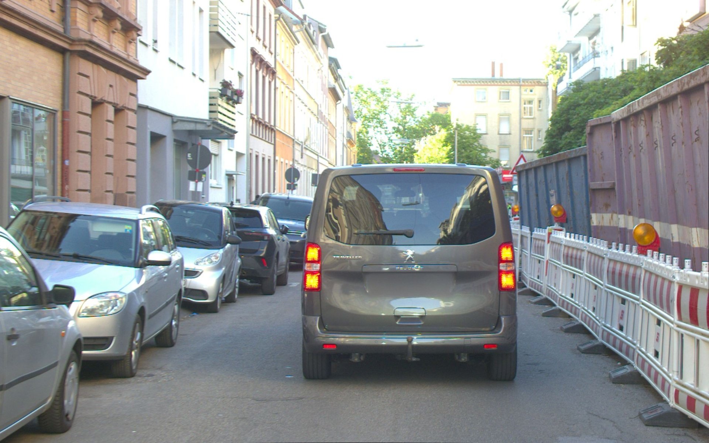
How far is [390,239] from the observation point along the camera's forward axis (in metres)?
10.1

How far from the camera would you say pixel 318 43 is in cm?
7637

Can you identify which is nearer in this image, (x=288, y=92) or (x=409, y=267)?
(x=409, y=267)

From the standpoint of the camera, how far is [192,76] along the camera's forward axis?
33.2 m

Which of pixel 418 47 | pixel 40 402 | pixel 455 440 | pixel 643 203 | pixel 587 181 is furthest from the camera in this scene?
pixel 418 47

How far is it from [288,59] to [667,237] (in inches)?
1916

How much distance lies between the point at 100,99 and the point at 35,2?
3.35 m

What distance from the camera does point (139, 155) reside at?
25715 millimetres

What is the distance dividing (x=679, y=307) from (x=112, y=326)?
4.71m

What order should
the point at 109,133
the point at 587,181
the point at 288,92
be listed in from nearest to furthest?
the point at 587,181 → the point at 109,133 → the point at 288,92

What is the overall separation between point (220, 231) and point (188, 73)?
1440 centimetres

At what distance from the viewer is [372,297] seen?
33.1 feet

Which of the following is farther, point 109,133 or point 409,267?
point 109,133

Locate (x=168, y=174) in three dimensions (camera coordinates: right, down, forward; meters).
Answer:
(-4.24, -0.99, 29.27)

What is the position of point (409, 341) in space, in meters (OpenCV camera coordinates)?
(0.46, 0.99, 10.09)

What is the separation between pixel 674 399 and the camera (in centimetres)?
939

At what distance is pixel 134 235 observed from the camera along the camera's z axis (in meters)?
12.1

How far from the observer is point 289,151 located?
6101cm

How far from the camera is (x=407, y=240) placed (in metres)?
10.1

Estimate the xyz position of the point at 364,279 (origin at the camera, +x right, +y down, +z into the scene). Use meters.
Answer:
(0.10, 0.49, 10.12)

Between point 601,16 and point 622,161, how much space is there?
53443 millimetres

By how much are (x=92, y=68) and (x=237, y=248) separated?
198 inches
